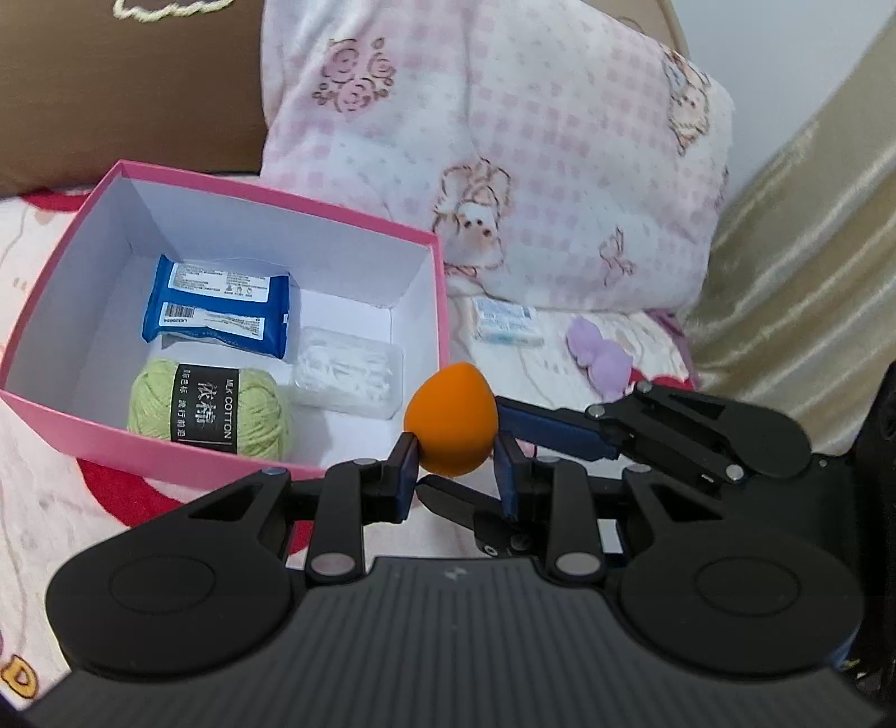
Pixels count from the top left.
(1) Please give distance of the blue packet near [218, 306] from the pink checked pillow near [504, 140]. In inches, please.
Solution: It's about 12.2 in.
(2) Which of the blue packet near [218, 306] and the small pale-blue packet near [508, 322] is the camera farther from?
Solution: The small pale-blue packet, by depth.
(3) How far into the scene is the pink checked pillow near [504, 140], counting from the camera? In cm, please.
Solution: That's 38.6 cm.
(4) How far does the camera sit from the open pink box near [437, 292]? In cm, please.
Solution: That's 31.5 cm.
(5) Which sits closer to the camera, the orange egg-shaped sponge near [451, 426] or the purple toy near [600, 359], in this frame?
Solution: The orange egg-shaped sponge sits closer.
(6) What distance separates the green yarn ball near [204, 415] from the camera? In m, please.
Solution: 0.212 m.
